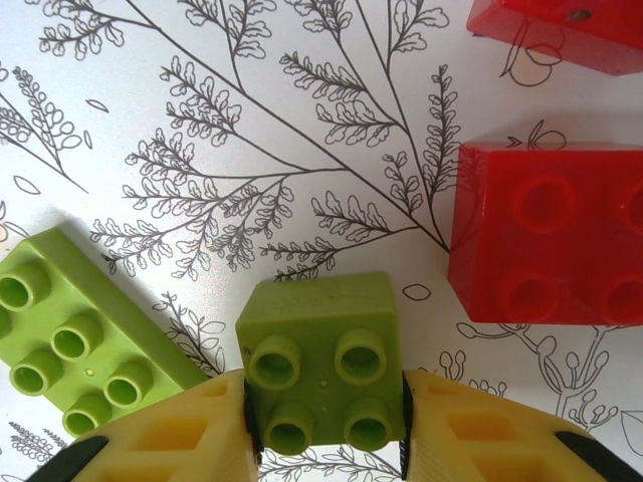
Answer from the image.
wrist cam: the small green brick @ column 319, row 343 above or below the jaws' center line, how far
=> Up: 2.0 cm
